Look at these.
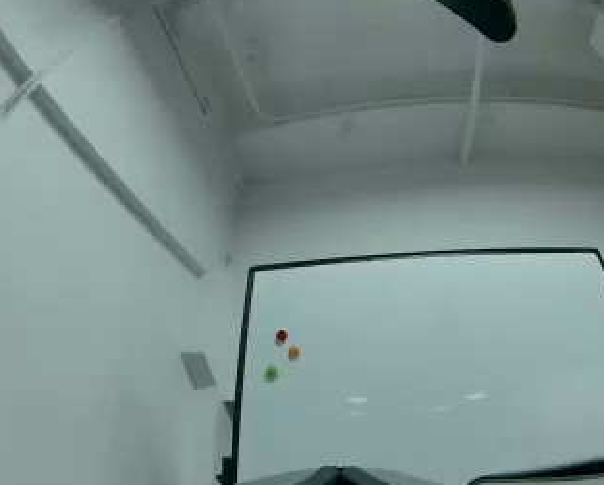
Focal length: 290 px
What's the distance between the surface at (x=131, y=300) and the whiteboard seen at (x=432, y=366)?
119.0 cm
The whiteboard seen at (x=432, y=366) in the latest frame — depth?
62.0 cm
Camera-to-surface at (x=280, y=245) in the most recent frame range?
189.9 cm
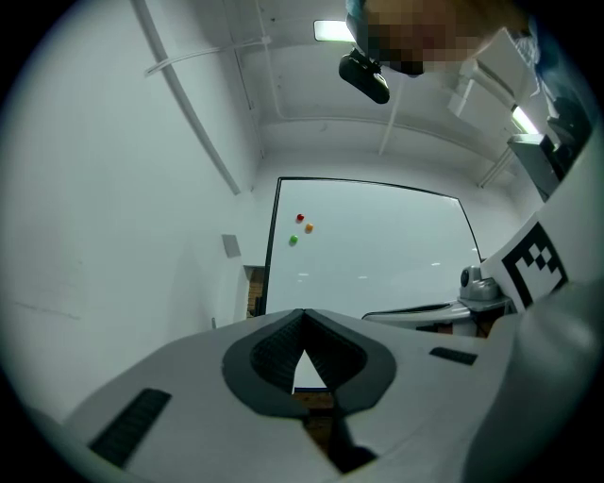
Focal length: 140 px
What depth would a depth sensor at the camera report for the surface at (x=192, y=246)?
80.5 cm
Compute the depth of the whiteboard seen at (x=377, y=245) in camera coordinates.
53.3 cm
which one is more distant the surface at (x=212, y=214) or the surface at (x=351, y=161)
the surface at (x=351, y=161)
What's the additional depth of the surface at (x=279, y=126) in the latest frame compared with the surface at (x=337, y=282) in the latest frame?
102.8 cm
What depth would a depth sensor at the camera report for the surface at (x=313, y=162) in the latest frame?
169.6 cm
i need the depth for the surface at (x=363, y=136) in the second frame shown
156.3 cm
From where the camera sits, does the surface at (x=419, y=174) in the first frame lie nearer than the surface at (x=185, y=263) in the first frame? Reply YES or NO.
NO
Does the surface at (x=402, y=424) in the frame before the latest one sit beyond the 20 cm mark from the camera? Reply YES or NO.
YES
